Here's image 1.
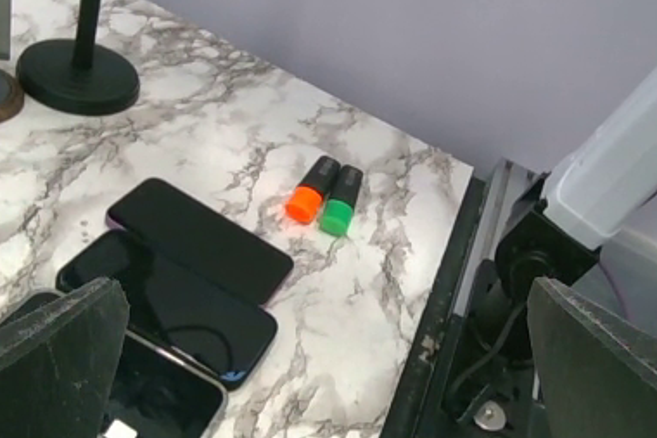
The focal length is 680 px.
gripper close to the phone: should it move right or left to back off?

right

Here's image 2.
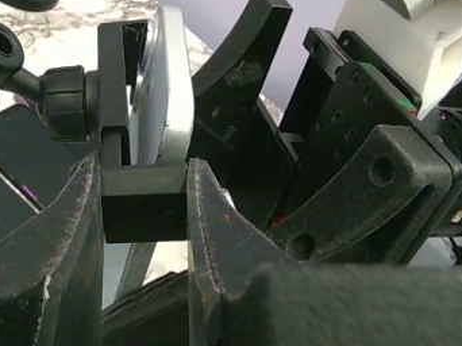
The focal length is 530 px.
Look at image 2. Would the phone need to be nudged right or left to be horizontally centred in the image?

right

